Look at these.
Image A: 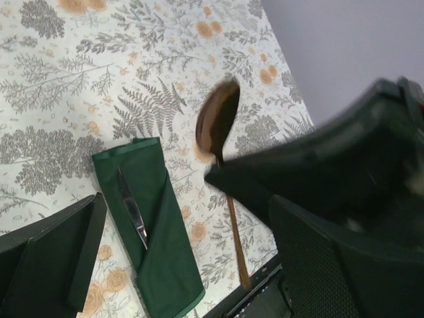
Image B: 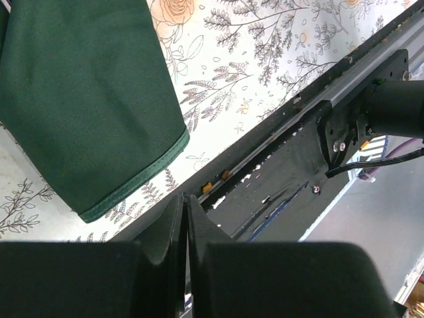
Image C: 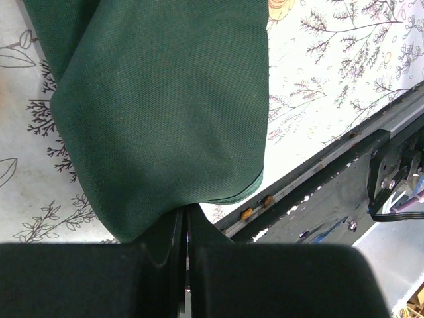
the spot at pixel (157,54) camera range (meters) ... 0.11
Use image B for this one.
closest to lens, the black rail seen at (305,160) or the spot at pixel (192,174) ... spot at pixel (192,174)
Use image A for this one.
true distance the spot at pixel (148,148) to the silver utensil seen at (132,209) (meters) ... 0.09
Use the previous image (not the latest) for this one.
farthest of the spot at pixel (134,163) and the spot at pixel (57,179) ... spot at pixel (134,163)
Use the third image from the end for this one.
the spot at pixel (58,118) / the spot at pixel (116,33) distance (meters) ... 0.18
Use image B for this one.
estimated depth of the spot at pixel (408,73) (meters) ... 0.41
